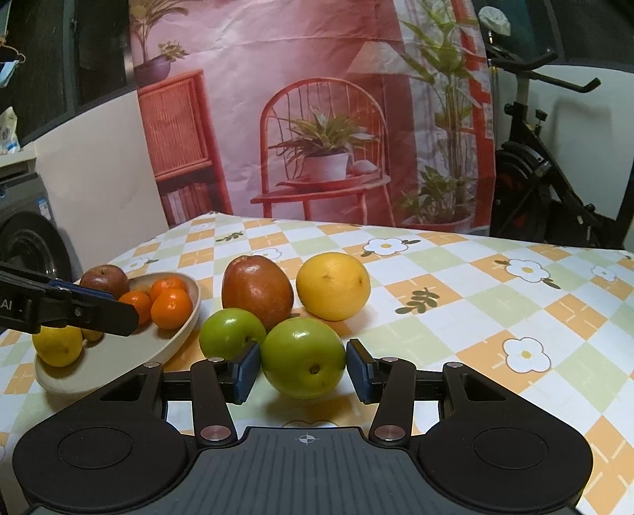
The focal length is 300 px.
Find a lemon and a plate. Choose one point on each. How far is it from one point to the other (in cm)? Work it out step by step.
Lemon: at (333, 283), depth ≈ 21.2 cm
Plate: at (104, 360), depth ≈ 22.2 cm
Gap in the image plane ≈ 21.8 cm
Depth gap = 22.2 - 21.2 = 1.0 cm
Distance = √(gap in the image plane² + depth gap²) = √(21.8² + 1.0²) = 21.8 cm
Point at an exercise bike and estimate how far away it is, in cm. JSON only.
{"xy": [527, 170], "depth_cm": 85.5}
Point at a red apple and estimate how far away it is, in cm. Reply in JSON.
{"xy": [106, 277], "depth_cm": 26.7}
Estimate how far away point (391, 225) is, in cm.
100.3
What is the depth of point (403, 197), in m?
0.967
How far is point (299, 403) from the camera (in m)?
0.173
